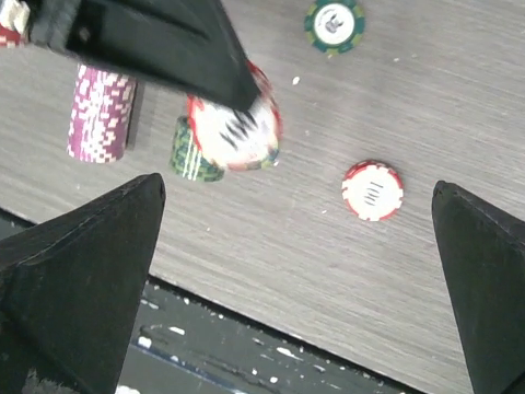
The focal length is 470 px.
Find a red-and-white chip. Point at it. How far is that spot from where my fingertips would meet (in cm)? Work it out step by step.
Where the fingertips would meet: at (293, 190), depth ≈ 14.9 cm
Red-and-white chip: at (373, 185), depth ≈ 32.7 cm
Ahead = object depth − fingertip depth = 32.7 − 14.9 = 17.8 cm
Right of the fingertips ≈ 5.1 cm
Down from the fingertips ≈ 1.6 cm
Straight-line distance = √(ahead² + right² + down²) = √(17.8² + 5.1² + 1.6²) = 18.6 cm
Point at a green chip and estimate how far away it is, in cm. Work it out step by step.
Position in the image: (334, 21)
Edge pixels: (304, 24), (364, 24)
Span in pixels = 364 − 304 = 60 px
Physical span ≈ 4.1 cm
Depth = focal length × physical span ÷ span in pixels = 470 × 4.1 ÷ 60 = 32.1 cm
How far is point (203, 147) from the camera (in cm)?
21.1
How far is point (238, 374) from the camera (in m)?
0.387
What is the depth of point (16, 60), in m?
0.375
